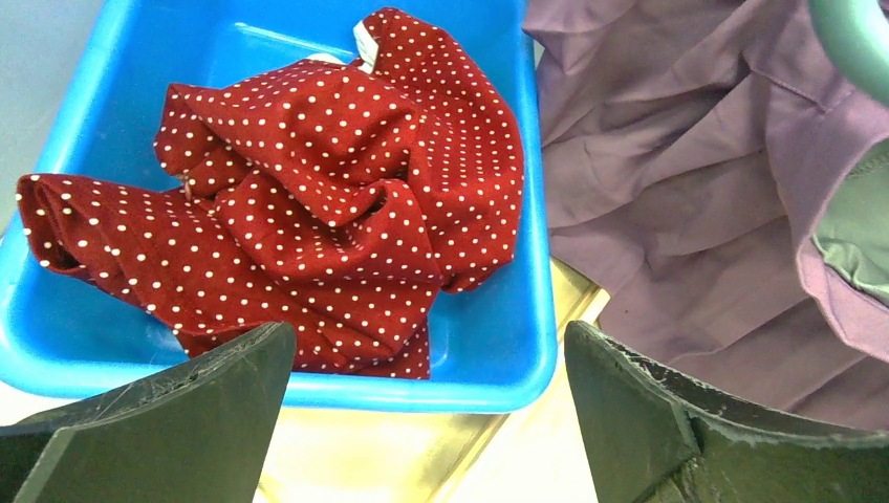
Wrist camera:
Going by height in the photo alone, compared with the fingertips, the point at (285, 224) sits higher.
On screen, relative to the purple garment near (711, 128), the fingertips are lower.
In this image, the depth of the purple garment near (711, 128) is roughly 0.296 meters.
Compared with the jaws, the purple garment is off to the right.
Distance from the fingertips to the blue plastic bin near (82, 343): 0.232 meters.
